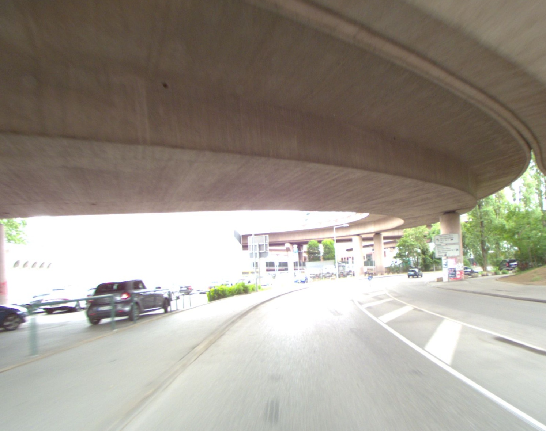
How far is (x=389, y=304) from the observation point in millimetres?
14999

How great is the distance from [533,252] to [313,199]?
2734 centimetres

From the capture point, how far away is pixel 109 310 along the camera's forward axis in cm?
1125

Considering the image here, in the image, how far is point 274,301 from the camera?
18.5 metres

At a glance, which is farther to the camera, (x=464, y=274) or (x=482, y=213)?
(x=482, y=213)

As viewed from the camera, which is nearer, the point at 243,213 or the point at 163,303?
the point at 163,303

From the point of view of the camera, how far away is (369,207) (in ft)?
78.8

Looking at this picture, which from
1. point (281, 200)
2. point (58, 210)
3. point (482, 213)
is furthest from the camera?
point (482, 213)

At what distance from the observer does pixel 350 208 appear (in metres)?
23.3

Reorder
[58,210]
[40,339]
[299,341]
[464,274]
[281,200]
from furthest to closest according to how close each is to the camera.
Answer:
1. [464,274]
2. [281,200]
3. [58,210]
4. [40,339]
5. [299,341]

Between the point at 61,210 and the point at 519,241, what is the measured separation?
116ft

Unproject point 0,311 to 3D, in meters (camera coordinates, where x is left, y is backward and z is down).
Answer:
(9.82, -12.56, 3.53)

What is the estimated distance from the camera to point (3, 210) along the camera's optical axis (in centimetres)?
1468

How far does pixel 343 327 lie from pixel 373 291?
16.2 m

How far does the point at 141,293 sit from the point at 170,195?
449 centimetres

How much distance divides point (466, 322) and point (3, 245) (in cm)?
1824

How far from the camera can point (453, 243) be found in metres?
31.7

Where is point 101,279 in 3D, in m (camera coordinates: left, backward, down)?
(32.71, -66.16, 12.73)

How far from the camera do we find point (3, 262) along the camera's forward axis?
14.9m

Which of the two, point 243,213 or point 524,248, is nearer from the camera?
point 243,213

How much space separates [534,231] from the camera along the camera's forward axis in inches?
1107

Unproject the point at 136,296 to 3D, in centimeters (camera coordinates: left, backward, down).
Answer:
(446, -1115, 270)

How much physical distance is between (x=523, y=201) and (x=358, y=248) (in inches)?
1270
